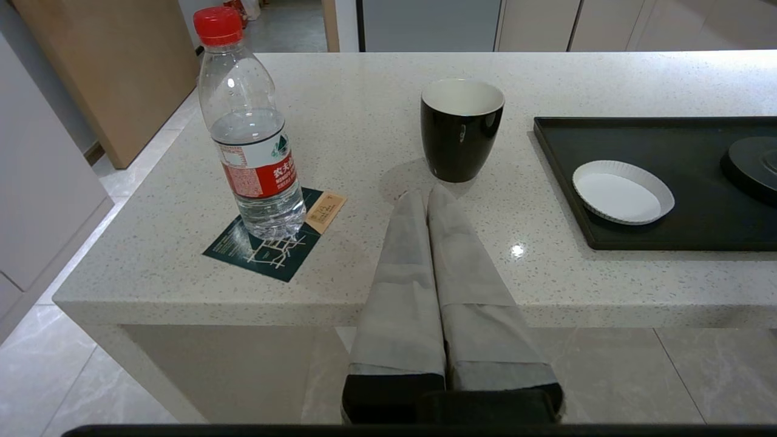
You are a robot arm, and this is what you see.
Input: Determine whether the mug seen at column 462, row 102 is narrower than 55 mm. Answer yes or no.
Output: no
